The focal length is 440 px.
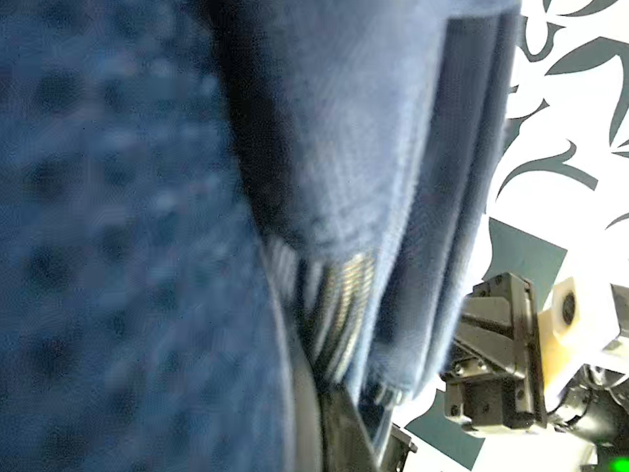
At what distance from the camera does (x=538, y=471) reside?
875 mm

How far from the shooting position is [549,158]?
0.780 meters

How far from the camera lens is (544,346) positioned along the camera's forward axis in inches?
12.78

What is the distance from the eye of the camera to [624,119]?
2.416 feet

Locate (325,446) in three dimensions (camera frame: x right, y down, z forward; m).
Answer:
(0.001, 0.032, 0.081)

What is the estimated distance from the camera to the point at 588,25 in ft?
2.379

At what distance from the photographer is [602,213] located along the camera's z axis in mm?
771

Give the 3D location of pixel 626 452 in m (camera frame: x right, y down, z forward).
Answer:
(0.223, 0.142, 0.363)

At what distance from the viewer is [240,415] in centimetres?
6.2

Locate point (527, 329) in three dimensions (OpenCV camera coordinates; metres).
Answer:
(0.145, 0.056, 0.327)

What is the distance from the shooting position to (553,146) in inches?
30.51

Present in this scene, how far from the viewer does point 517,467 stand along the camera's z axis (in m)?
0.886

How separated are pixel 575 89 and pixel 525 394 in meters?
0.615

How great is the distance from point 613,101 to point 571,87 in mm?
64

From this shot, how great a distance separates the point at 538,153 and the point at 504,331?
56.0 cm
